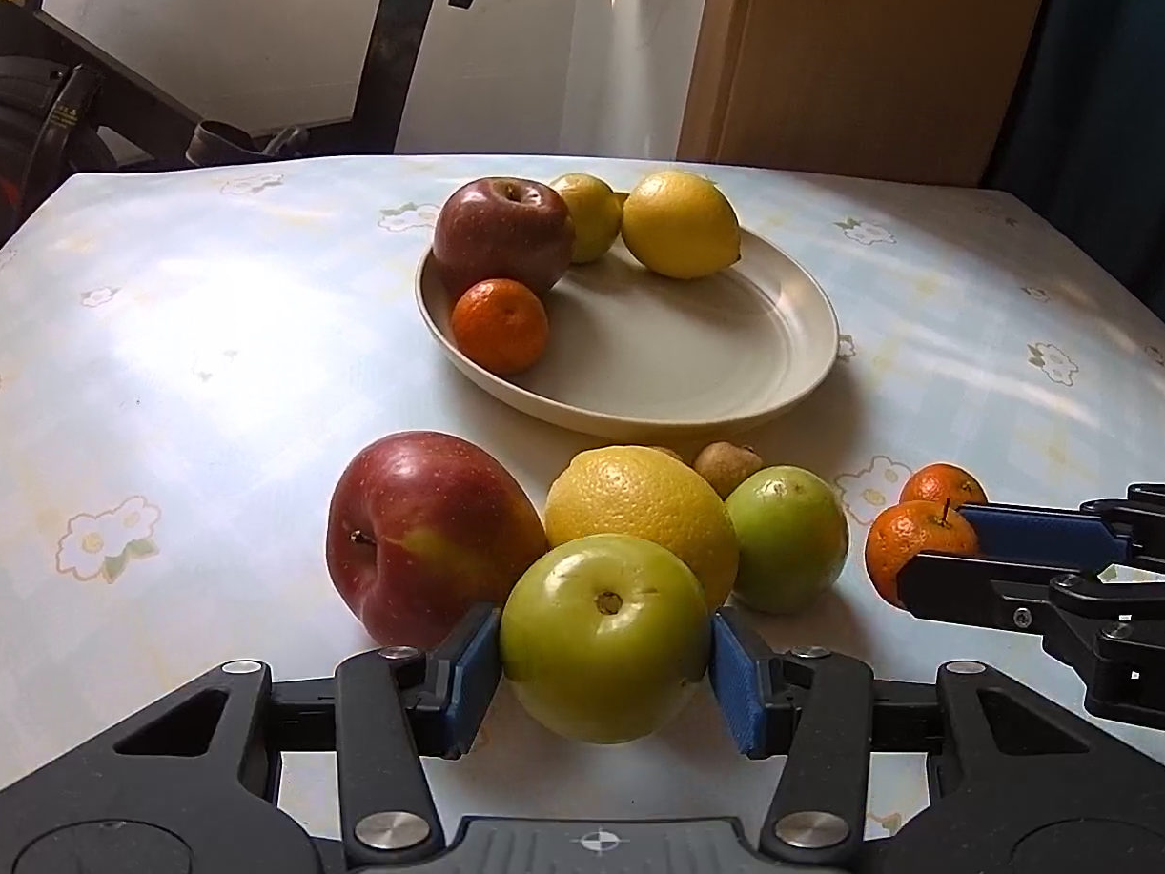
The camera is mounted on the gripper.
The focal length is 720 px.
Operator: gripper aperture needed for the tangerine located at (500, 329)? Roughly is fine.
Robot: 4 cm, roughly.
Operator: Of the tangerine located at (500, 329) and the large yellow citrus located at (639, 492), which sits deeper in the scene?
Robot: The tangerine, I'd say.
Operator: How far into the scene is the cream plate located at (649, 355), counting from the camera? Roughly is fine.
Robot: Depth: 32 cm.
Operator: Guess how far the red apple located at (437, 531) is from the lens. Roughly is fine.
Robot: Approximately 17 cm.
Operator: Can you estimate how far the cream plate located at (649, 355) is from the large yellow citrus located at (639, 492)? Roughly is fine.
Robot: I'd say 14 cm.
